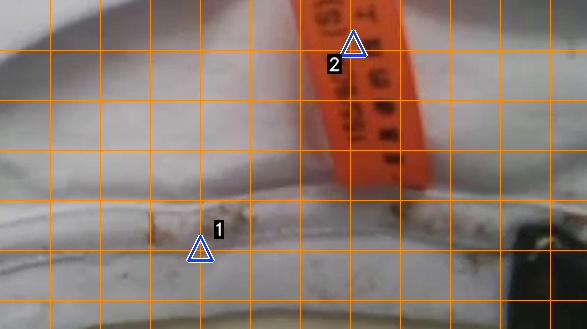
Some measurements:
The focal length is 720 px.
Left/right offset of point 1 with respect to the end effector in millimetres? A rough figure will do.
5 millimetres to the left
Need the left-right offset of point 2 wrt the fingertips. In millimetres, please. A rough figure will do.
15 millimetres to the right
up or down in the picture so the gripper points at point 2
up
